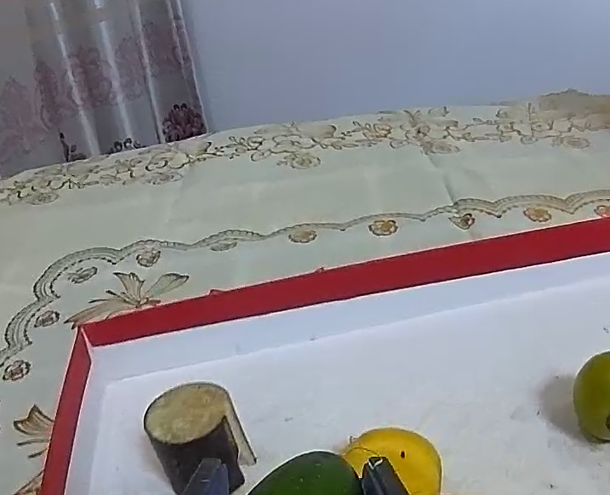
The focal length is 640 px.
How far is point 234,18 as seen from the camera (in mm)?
1266

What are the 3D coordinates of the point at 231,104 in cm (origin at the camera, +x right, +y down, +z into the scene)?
(-15.7, -31.4, 136.0)

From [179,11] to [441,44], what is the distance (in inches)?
21.53

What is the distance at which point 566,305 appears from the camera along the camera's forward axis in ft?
1.006

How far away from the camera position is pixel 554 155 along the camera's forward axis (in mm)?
497

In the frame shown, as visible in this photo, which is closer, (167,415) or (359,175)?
(167,415)

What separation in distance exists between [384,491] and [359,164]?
417 mm

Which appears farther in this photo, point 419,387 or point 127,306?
point 127,306

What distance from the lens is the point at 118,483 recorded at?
0.790ft

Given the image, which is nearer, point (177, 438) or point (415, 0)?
point (177, 438)

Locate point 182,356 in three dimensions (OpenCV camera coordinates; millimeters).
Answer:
(-60, 52, 302)

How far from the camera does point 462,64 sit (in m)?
1.199

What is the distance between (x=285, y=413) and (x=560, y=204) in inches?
10.08

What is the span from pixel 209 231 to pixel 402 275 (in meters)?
0.179

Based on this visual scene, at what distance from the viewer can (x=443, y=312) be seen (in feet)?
1.031

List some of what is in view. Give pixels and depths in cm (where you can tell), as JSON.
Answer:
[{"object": "dark cut cylinder", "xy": [198, 429], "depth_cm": 21.6}, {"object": "yellow fruit", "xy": [398, 458]}, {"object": "red tray", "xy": [470, 258], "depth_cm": 31.1}]

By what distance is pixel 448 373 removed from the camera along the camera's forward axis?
27.6 cm

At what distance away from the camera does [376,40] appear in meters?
1.217
